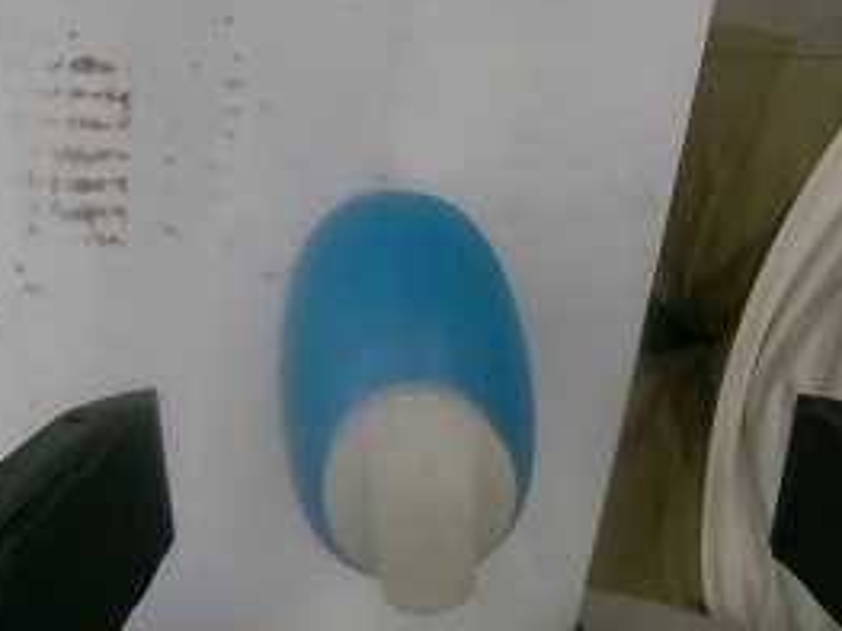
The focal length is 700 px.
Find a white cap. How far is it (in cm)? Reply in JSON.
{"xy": [421, 482], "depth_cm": 11.2}
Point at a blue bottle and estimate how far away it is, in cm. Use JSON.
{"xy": [408, 376], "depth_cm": 13.1}
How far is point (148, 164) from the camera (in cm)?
28.6
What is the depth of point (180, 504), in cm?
32.4
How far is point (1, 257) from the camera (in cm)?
29.2
